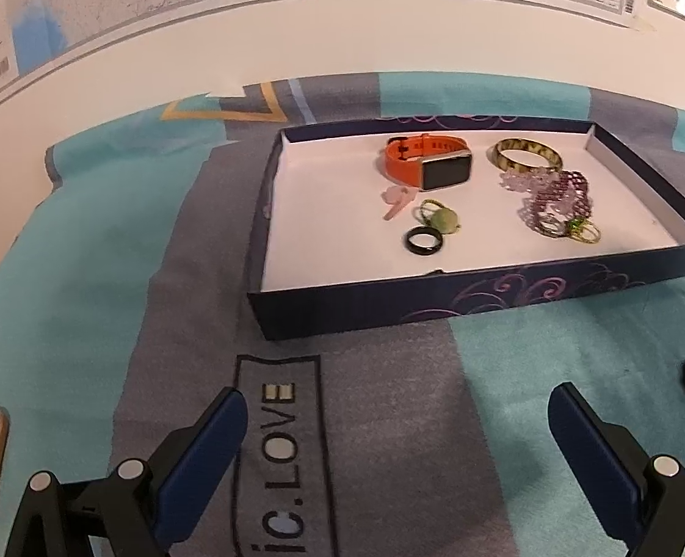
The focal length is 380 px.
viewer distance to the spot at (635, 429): 11.8 centimeters
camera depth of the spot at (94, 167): 37.5 centimeters
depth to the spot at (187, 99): 35.5 centimeters
